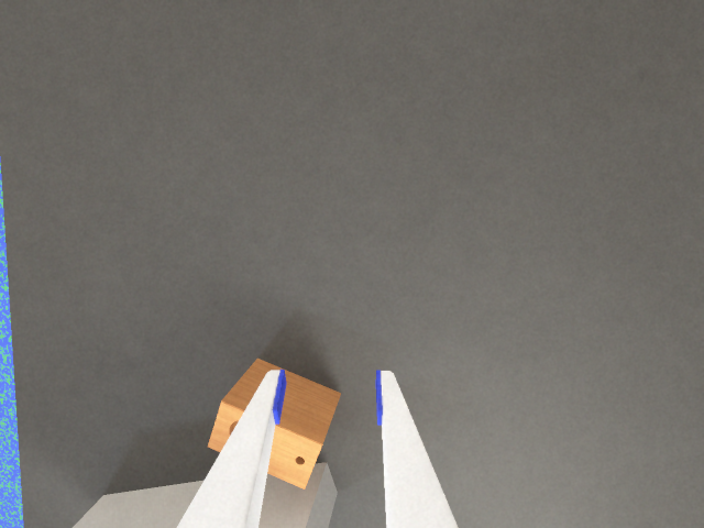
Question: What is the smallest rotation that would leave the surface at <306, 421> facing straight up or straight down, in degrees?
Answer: 90

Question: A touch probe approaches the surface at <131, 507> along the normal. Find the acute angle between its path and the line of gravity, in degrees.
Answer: 90

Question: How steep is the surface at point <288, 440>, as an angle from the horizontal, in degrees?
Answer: 0

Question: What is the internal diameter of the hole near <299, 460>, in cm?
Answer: 0.5

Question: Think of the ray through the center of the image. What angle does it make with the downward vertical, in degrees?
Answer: 17

